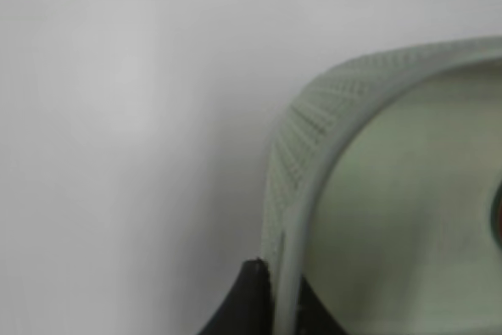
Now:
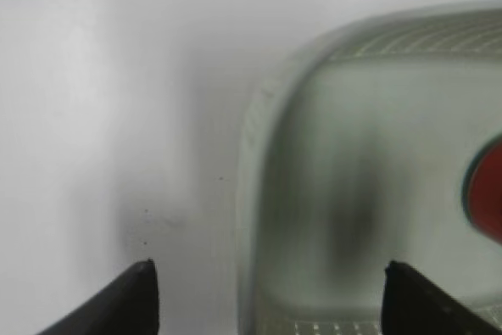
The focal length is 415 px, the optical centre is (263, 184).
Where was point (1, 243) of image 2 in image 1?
out of view
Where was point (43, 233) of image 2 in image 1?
out of view
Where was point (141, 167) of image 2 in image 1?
out of view
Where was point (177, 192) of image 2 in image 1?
out of view
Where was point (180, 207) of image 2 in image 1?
out of view
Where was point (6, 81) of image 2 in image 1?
out of view
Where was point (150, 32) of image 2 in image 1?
out of view
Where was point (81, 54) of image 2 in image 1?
out of view
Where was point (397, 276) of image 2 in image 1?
on the gripper
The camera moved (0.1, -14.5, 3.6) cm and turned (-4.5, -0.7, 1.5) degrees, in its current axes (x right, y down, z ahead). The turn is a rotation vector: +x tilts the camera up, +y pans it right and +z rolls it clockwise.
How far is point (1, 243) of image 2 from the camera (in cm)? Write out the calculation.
In image 1: out of view, so can't triangulate
Depth ≈ 17.0 cm
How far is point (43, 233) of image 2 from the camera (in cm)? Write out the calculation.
In image 1: out of view, so can't triangulate
Depth ≈ 17.2 cm
